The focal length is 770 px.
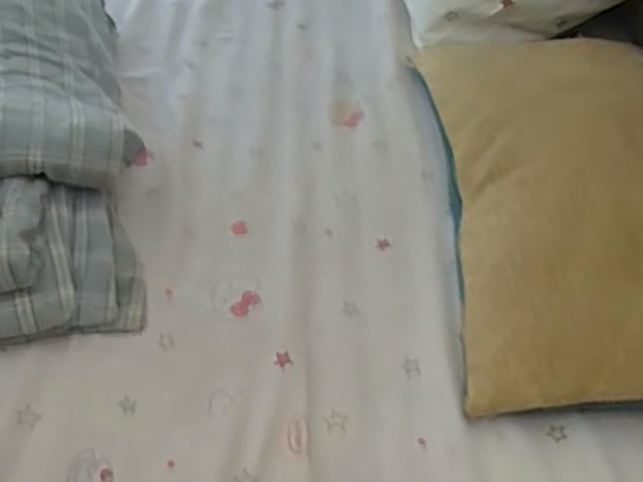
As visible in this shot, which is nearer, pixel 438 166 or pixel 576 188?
pixel 576 188

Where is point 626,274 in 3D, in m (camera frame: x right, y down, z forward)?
(0.261, 0.025, 0.711)

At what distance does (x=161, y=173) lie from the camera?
34.15 inches

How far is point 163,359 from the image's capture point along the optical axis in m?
0.70

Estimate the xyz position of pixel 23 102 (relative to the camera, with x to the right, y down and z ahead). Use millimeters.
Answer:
(-298, -137, 735)

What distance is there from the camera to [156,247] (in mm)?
799

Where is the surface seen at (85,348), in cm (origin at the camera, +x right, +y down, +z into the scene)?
(-21.4, 9.6, 69.4)

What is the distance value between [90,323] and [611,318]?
17.72 inches

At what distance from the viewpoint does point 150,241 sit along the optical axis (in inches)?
31.70

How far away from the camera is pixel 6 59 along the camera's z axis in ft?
2.64

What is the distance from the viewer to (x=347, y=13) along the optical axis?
1.11 m

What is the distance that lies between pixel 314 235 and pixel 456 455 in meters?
0.26

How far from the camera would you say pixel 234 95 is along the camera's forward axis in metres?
0.97

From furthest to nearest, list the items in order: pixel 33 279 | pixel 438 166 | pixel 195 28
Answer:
pixel 195 28 → pixel 438 166 → pixel 33 279

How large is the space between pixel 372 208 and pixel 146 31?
17.16 inches

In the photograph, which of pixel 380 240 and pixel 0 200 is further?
pixel 380 240

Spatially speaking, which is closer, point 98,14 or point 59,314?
point 59,314

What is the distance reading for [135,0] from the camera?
3.458 ft

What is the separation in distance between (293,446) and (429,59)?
1.691ft

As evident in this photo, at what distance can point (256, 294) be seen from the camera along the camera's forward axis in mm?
766

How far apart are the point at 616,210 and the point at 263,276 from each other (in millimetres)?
337

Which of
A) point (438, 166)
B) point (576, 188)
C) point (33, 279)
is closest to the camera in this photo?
point (33, 279)

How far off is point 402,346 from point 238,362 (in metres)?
0.15
